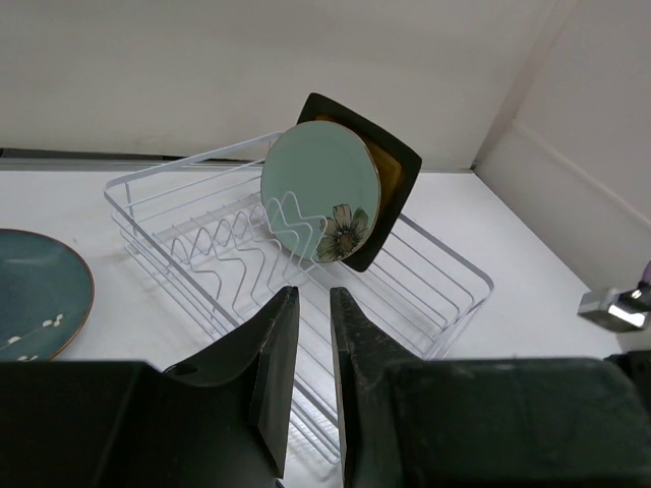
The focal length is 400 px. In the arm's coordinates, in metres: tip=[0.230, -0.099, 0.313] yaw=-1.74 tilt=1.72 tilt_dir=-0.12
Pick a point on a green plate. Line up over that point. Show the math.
Green plate: pixel (317, 187)
Where the gripper would land: below the image
Gap right in the image: about 0.042 m
Gap up in the image: about 0.365 m
Image right, in the arm's axes = (cos(yaw), sin(yaw)) = (cos(-1.74), sin(-1.74)) = (-0.168, -0.986)
Image up, in the arm's axes = (-sin(yaw), cos(yaw)) = (0.986, -0.168)
Move = gap right * image right + gap up * image up = 0.042 * (-0.168, -0.986) + 0.365 * (0.986, -0.168) = (0.353, -0.103) m
Target = tip + move = (0.230, -0.099) + (0.353, -0.103) = (0.583, -0.202) m
Distance to move = sqrt(0.353^2 + (-0.103)^2) = 0.368 m
Already lined up (within 0.02 m)? 0.368 >= 0.02, so no
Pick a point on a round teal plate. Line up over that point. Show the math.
Round teal plate: pixel (36, 295)
Where the gripper would land: below the image
Gap right in the image: about -0.244 m
Gap up in the image: about 0.185 m
Image right, in the arm's axes = (cos(yaw), sin(yaw)) = (cos(-1.74), sin(-1.74)) = (-0.168, -0.986)
Image up, in the arm's axes = (-sin(yaw), cos(yaw)) = (0.986, -0.168)
Move = gap right * image right + gap up * image up = -0.244 * (-0.168, -0.986) + 0.185 * (0.986, -0.168) = (0.223, 0.210) m
Target = tip + move = (0.230, -0.099) + (0.223, 0.210) = (0.453, 0.111) m
Distance to move = sqrt(0.223^2 + 0.210^2) = 0.306 m
Already lined up (within 0.02 m)? 0.306 >= 0.02, so no
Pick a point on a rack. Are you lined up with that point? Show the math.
Rack: pixel (229, 255)
Where the gripper would land: below the image
Gap right in the image: about -0.057 m
Gap up in the image: about 0.321 m
Image right, in the arm's axes = (cos(yaw), sin(yaw)) = (cos(-1.74), sin(-1.74)) = (-0.168, -0.986)
Image up, in the arm's axes = (-sin(yaw), cos(yaw)) = (0.986, -0.168)
Move = gap right * image right + gap up * image up = -0.057 * (-0.168, -0.986) + 0.321 * (0.986, -0.168) = (0.326, 0.002) m
Target = tip + move = (0.230, -0.099) + (0.326, 0.002) = (0.556, -0.097) m
Distance to move = sqrt(0.326^2 + 0.002^2) = 0.326 m
Lined up (within 0.02 m)? 0.326 >= 0.02, so no
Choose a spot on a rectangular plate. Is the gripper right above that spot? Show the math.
Rectangular plate: pixel (396, 168)
Where the gripper would land: below the image
Gap right in the image: about 0.123 m
Gap up in the image: about 0.331 m
Image right, in the arm's axes = (cos(yaw), sin(yaw)) = (cos(-1.74), sin(-1.74)) = (-0.168, -0.986)
Image up, in the arm's axes = (-sin(yaw), cos(yaw)) = (0.986, -0.168)
Move = gap right * image right + gap up * image up = 0.123 * (-0.168, -0.986) + 0.331 * (0.986, -0.168) = (0.306, -0.177) m
Target = tip + move = (0.230, -0.099) + (0.306, -0.177) = (0.536, -0.276) m
Distance to move = sqrt(0.306^2 + (-0.177)^2) = 0.354 m
Lined up (within 0.02 m)? 0.354 >= 0.02, so no
